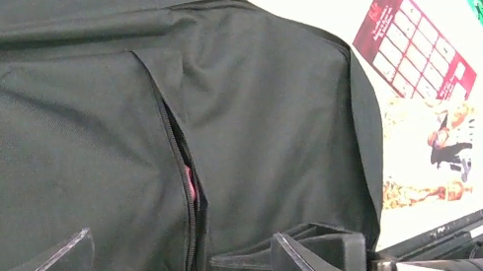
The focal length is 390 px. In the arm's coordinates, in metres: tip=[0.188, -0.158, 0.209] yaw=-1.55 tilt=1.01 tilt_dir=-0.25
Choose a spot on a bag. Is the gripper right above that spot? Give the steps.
Bag: at (58, 101)
Spot straight below the gripper: (117, 234)
Gap right in the image ≈ -0.040 m
Gap up in the image ≈ 0.090 m
Image right, in the arm's axes = (cos(yaw), sin(yaw)) = (cos(-1.55), sin(-1.55)) = (0.021, -1.000)
Image up, in the arm's axes = (-sin(yaw), cos(yaw)) = (1.000, 0.021)
Move = gap right * image right + gap up * image up = -0.040 * (0.021, -1.000) + 0.090 * (1.000, 0.021) = (0.089, 0.042) m
New position = tip + move = (0.188, -0.158) + (0.089, 0.042) = (0.277, -0.116) m
Length of the move = sqrt(0.089^2 + 0.042^2) = 0.098 m
Lined up (within 0.02 m)? 0.098 >= 0.02, so no
